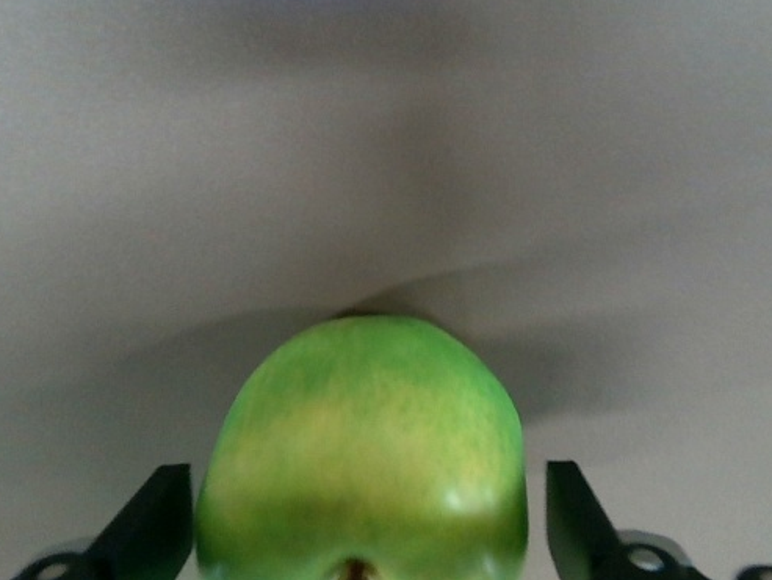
* **fingertips → the apple:** 4.8 cm
